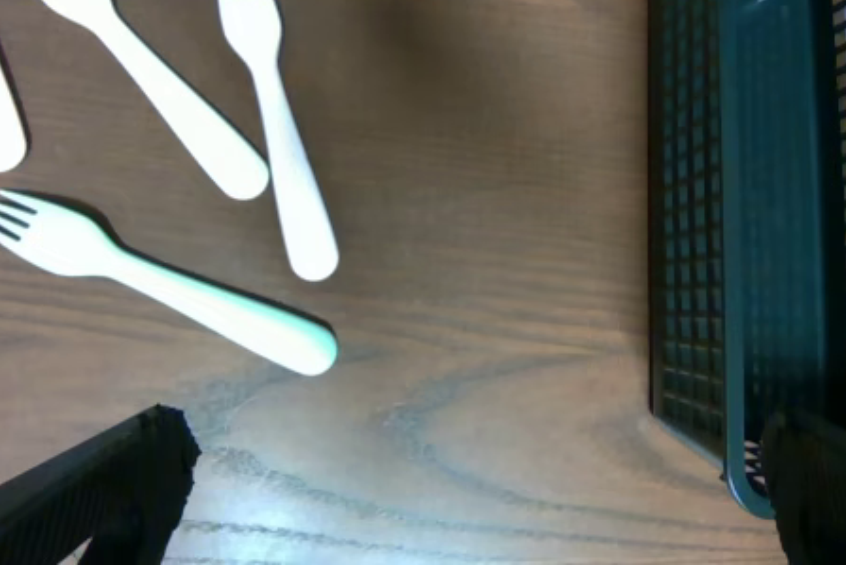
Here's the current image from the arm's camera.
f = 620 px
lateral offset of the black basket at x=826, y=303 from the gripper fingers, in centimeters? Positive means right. +19.0
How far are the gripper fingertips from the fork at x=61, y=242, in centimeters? 23.5
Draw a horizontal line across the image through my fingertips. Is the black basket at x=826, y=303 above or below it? above
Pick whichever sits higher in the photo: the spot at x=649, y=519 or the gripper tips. the gripper tips
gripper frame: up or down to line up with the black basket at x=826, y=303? down
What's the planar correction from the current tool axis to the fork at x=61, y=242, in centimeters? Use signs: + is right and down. [-17.1, +4.6]
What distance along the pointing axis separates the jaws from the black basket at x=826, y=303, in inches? 8.0
